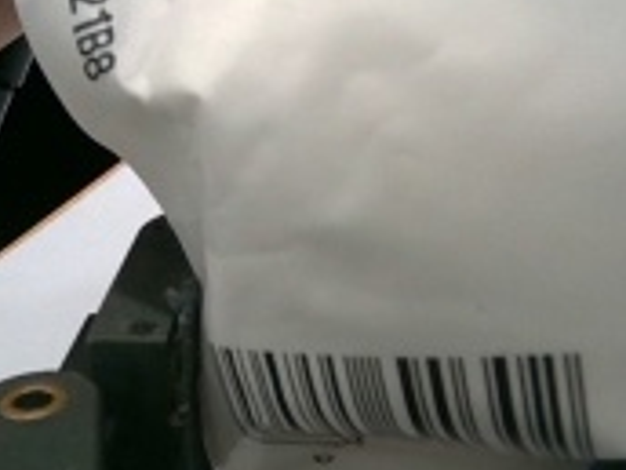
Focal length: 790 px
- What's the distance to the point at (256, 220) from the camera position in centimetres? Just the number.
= 6.6
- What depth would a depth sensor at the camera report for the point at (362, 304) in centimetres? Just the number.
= 6.5
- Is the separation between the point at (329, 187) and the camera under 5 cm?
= No
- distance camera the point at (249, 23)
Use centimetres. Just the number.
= 6.5
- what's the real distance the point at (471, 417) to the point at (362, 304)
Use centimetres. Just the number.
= 1.3
